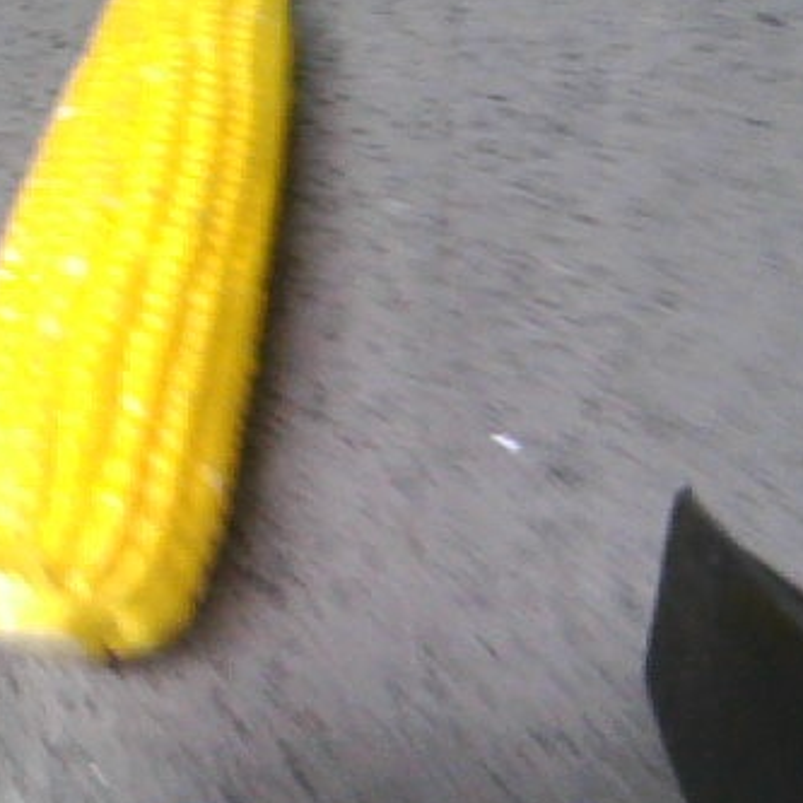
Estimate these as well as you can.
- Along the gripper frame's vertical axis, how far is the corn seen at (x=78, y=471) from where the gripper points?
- 0.8 inches down.
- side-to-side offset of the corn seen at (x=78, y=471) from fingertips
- 1.4 inches left.
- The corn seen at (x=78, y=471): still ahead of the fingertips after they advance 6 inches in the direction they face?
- No.
